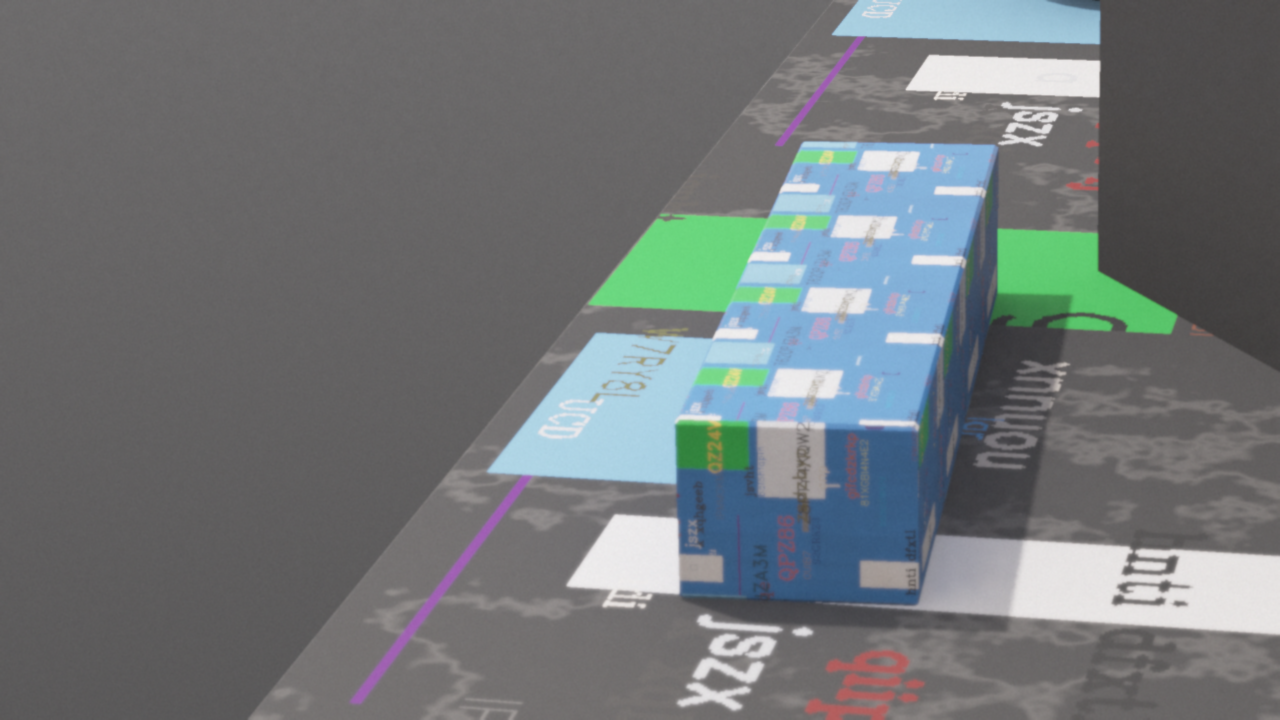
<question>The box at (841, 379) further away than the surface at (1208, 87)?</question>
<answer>no</answer>
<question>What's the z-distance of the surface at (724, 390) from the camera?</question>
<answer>0.748 m</answer>
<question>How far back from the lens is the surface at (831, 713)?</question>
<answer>0.694 m</answer>
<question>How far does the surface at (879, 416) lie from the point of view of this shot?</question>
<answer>0.732 m</answer>
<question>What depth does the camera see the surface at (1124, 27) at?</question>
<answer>0.899 m</answer>
